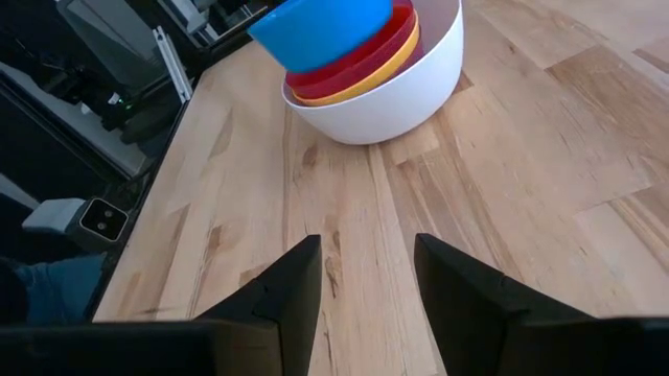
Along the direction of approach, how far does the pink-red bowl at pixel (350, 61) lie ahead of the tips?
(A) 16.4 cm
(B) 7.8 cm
(A)
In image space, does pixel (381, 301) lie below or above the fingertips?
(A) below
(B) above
(A)
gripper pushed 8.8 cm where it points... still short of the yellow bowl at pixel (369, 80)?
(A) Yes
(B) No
(A)
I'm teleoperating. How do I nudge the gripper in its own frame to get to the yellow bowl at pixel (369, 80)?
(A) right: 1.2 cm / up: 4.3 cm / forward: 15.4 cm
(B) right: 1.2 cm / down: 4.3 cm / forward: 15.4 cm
(A)
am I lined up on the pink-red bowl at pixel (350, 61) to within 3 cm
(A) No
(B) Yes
(A)
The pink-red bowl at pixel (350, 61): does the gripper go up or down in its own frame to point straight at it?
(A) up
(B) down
(A)
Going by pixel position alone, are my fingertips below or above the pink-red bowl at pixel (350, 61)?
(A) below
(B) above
(A)
